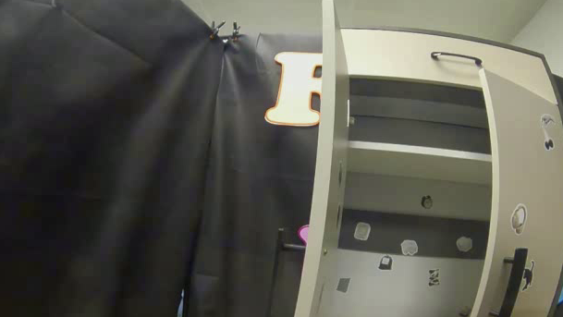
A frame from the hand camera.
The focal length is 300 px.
Which one is more distant from the lens: point [309, 202] or point [83, 77]? point [309, 202]
Please report the distance between the lens and point [427, 74]. 51.9 cm
Judging from the image, how far is point [20, 239] from point [239, 26]? 115.5 cm
Tell me the distance from the viewpoint to point [20, 239]. 33.4 cm
Distance from camera to point [55, 82]: does it exceed 30 cm? Yes or no? yes
